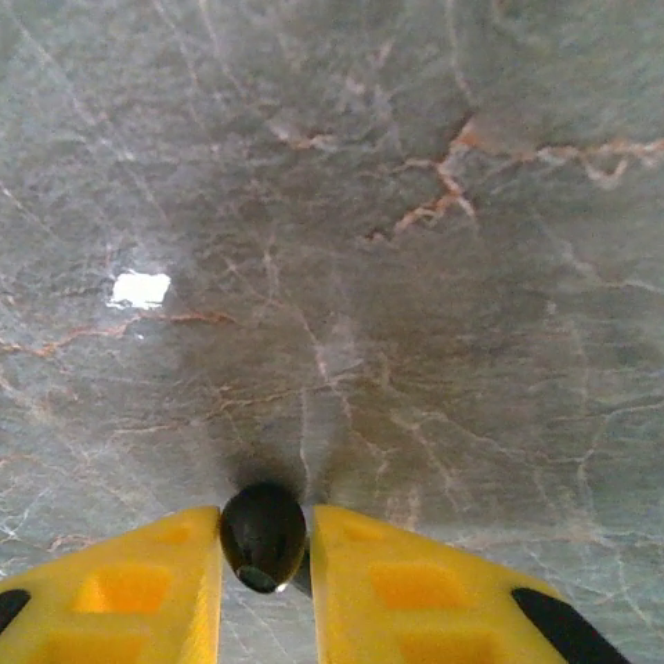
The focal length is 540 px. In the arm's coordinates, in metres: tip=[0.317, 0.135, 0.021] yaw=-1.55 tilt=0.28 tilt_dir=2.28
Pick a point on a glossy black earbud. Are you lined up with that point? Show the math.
Glossy black earbud: at (262, 522)
Going straight down, the gripper lands at: (267, 530)
Error right in the picture ~ 0.000 m
Error up in the picture ~ 0.009 m
Picture right, in the arm's axes = (cos(yaw), sin(yaw)) = (cos(-1.55), sin(-1.55)) = (0.021, -1.000)
Picture up, in the arm's axes = (-sin(yaw), cos(yaw)) = (1.000, 0.021)
Move = error right * picture right + error up * picture up = 0.000 * (0.021, -1.000) + 0.009 * (1.000, 0.021) = (0.009, 0.000) m
Target = tip + move = (0.317, 0.135) + (0.009, 0.000) = (0.326, 0.135) m
Length of the move = sqrt(0.009**2 + 0.000**2) = 0.009 m
Lined up (within 0.02 m)? 0.009 < 0.02, so yes
